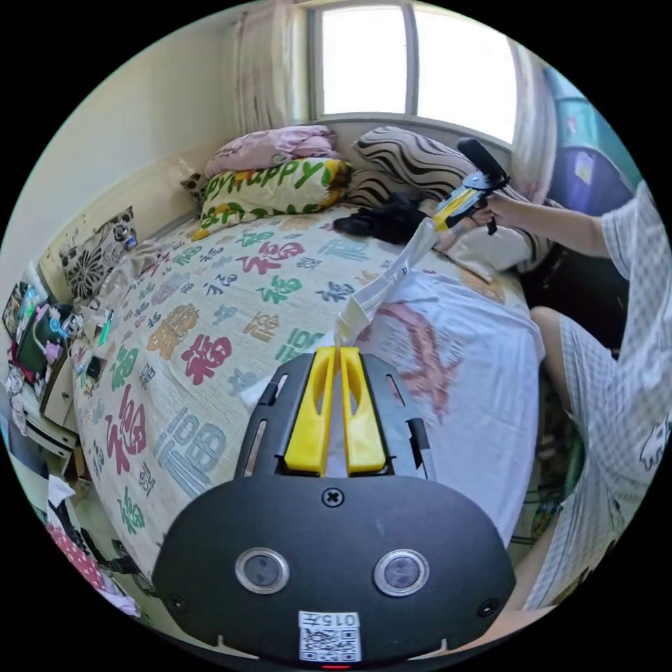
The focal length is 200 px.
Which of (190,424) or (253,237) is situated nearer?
(190,424)

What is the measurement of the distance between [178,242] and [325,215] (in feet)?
2.932

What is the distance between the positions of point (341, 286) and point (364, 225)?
1.134 feet

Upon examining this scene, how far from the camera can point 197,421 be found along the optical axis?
0.308m

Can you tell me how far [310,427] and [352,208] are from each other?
114.3cm

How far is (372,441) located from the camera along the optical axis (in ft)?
0.218

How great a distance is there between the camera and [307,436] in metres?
0.069

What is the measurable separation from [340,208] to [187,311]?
2.964 feet

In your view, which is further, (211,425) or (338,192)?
(338,192)

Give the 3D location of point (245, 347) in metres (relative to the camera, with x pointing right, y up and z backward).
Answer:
(-0.200, -0.025, -0.408)

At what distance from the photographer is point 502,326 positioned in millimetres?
413

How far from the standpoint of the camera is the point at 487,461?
23.9 cm

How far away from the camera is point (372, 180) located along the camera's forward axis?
880mm

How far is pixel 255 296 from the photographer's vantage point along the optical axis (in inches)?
19.83

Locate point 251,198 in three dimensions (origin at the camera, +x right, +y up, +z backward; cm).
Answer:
(-47.4, 76.9, -88.7)

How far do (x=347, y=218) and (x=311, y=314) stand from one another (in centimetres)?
55.0

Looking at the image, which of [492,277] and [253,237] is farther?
[253,237]

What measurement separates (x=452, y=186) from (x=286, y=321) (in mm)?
809

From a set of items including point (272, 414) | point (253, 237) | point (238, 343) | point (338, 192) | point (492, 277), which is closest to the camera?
point (272, 414)

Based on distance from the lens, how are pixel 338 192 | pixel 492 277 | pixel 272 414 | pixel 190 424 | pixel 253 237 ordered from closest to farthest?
pixel 272 414
pixel 190 424
pixel 492 277
pixel 253 237
pixel 338 192

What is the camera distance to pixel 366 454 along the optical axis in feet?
0.203

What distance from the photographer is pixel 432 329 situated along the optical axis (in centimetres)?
41.5

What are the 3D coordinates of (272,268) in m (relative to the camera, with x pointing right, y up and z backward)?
(-0.201, 0.214, -0.581)
